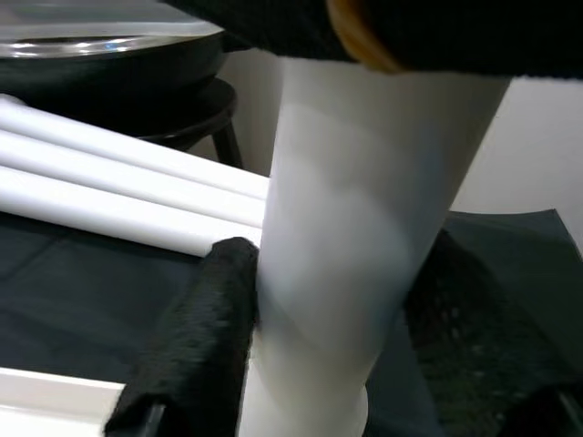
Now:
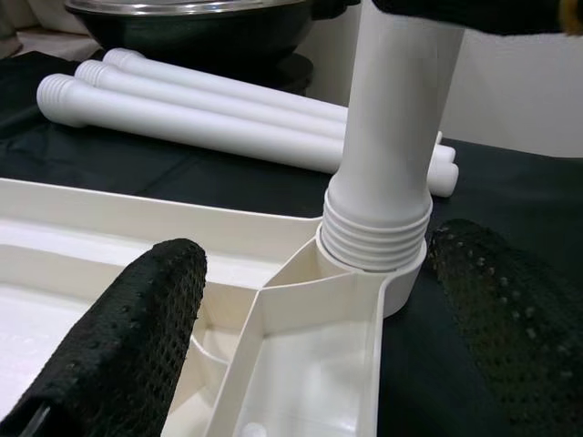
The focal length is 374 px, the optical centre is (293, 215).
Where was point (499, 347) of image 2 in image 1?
on the gripper
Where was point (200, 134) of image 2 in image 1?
[70, 214]
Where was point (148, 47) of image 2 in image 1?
[24, 90]
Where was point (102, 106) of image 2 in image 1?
out of view
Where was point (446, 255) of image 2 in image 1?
on the gripper
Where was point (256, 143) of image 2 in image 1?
[135, 226]
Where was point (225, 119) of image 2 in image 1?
[100, 196]
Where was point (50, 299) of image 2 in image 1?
out of view
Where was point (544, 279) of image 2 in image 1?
on the gripper
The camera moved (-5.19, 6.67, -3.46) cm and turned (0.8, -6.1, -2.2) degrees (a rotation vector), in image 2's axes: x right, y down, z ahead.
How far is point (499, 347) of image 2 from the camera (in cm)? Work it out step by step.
Same point in image 1: it moves with the camera, so can't triangulate
Depth by eye ~ 7.0 cm
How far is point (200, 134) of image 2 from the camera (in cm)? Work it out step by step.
Same point in image 1: (70, 214)
Lens distortion: small
Without the rotation = (70, 214) rotated by (-0.8, 6.1, 2.2) degrees = (121, 212)
Shift in x = 121 - 200 = -79 px
Pixels from centre = 121 - 293 = -172 px
Depth = (focal length * move right - pixels from centre * move ahead) / shift = (374 * (-5.19) - (-172) * (-3.46)) / (-79) = (-1941.06 - 595.12) / (-79) = -2536.18 / (-79) = 32.1 cm
